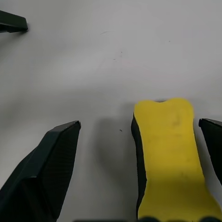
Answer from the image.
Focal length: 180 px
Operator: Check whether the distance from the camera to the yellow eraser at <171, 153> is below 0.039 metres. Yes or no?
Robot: no
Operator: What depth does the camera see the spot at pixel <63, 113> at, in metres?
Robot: 0.125 metres
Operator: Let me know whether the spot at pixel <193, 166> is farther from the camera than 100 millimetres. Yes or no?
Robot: no
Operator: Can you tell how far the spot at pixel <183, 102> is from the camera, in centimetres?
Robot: 10.0 centimetres
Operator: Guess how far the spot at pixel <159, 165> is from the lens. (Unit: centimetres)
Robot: 8.5 centimetres
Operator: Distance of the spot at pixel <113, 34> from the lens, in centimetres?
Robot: 14.7 centimetres
